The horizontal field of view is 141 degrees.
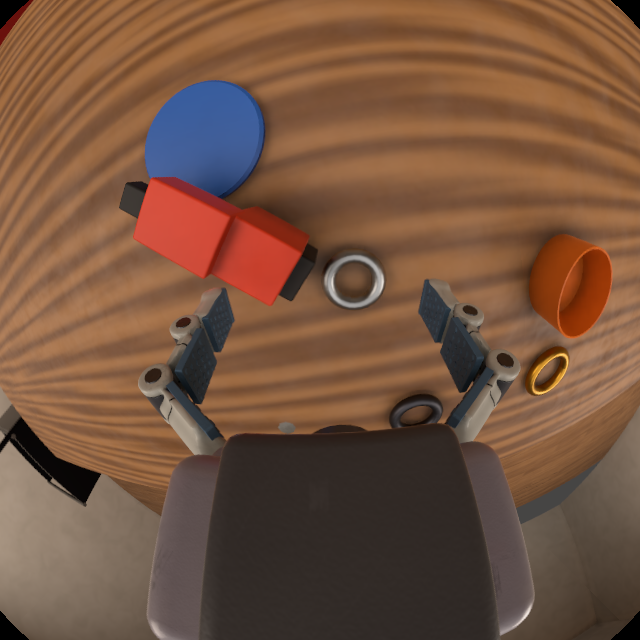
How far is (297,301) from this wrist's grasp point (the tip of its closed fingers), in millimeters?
116

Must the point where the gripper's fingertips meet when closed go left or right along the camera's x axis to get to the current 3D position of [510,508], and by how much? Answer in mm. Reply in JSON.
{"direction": "right", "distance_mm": 35}

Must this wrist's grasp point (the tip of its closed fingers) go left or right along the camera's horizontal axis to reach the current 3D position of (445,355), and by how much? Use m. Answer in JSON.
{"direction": "right", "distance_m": 0.055}

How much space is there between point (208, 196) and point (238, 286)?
68 millimetres

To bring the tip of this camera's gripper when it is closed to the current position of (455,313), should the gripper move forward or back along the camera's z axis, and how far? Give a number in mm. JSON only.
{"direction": "back", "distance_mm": 32}

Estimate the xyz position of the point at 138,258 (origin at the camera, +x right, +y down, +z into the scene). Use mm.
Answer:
(-201, -68, 235)

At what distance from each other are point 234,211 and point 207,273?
4.5 centimetres

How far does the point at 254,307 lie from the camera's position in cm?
25.8

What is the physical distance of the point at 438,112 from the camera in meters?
0.160

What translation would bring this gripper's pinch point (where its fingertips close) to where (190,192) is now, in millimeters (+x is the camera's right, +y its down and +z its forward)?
(-87, -71, 1)

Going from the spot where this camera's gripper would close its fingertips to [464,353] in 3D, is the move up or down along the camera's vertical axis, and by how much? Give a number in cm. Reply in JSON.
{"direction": "down", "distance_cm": 2.5}

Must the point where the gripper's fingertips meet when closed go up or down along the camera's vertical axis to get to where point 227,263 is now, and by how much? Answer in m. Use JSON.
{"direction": "up", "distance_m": 0.027}

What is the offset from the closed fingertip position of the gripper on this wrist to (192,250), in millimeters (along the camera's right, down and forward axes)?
(-87, -34, 13)

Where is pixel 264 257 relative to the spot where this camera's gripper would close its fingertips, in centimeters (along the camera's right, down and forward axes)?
(-4.0, -2.9, 2.5)

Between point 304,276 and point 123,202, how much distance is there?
15.1 cm

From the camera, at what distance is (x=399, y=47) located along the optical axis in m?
0.130

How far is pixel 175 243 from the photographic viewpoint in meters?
0.150

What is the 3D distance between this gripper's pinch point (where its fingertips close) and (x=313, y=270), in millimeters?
104

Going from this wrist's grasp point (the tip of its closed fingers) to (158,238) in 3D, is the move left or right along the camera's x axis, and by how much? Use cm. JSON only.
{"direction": "left", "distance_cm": 11.4}

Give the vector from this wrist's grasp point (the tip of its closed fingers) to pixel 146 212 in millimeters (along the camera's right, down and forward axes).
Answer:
(-121, -61, 0)
